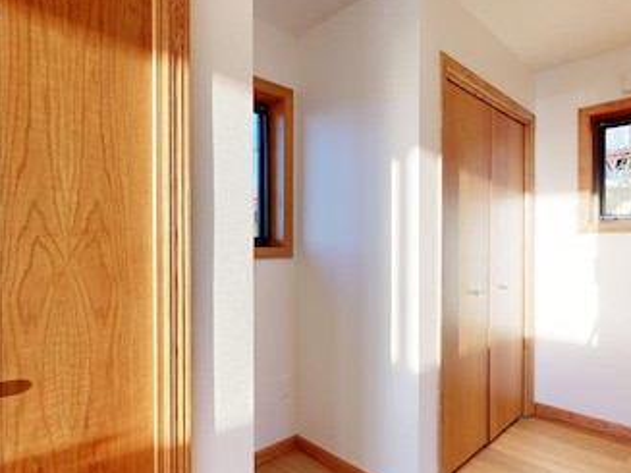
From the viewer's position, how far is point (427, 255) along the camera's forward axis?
195 centimetres

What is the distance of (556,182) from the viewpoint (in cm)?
291

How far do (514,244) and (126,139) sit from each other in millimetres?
2599

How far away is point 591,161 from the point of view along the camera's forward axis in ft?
9.13

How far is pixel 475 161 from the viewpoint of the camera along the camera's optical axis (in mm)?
2410

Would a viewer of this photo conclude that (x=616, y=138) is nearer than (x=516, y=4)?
No

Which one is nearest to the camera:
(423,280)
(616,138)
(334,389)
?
(423,280)

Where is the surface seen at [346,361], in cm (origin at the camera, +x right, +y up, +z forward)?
(16, -65, 223)

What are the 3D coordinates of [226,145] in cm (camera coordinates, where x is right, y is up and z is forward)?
(-22, 22, 107)

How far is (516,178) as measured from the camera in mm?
2873

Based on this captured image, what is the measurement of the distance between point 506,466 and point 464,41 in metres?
2.24

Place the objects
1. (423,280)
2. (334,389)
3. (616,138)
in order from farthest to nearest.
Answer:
(616,138), (334,389), (423,280)

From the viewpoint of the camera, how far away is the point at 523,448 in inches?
98.9

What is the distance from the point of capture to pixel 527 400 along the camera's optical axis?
2956 millimetres

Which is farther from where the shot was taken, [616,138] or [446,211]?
[616,138]

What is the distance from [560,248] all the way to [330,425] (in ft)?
6.24

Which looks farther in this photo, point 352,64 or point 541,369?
point 541,369

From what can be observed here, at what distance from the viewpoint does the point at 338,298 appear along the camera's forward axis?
2.27 metres

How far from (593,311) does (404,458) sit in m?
1.66

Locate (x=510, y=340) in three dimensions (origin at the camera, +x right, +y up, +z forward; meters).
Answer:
(1.26, -0.68, 2.81)

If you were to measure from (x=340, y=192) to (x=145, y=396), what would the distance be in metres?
1.52

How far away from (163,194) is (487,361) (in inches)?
88.3

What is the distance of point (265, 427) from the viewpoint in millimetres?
2342
